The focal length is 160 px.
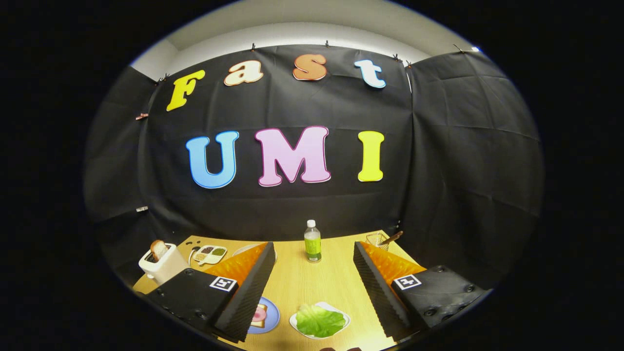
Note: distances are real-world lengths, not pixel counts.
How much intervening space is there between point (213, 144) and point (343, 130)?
26.33 inches

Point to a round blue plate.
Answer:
(272, 316)

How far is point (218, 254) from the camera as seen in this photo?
0.555 metres

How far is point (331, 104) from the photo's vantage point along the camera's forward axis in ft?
2.373

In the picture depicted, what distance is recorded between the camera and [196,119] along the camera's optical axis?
629 mm

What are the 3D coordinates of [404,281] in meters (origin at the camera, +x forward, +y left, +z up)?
(0.059, -0.047, -0.061)

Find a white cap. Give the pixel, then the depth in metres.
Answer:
(311,224), 0.539 metres

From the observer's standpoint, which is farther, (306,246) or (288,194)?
(288,194)

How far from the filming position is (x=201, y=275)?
59 millimetres

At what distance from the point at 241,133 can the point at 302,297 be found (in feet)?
2.679

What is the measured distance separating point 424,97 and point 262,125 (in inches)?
39.14

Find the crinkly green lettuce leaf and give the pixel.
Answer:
(319,320)

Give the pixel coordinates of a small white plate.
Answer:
[294, 321]

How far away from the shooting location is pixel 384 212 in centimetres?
87.4

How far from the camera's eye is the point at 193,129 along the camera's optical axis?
2.085ft

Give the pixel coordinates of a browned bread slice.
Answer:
(158, 249)

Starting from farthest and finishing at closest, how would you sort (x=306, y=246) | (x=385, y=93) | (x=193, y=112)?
(x=385, y=93)
(x=193, y=112)
(x=306, y=246)

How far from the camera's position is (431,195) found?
2.392ft

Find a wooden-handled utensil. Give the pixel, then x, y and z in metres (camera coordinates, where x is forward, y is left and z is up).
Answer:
(395, 238), at (0.520, -0.299, -0.244)

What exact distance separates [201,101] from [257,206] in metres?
0.767

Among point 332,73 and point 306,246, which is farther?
point 332,73

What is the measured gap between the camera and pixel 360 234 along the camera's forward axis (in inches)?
31.18

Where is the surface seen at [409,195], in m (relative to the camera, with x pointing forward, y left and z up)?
(0.866, -0.576, -0.098)
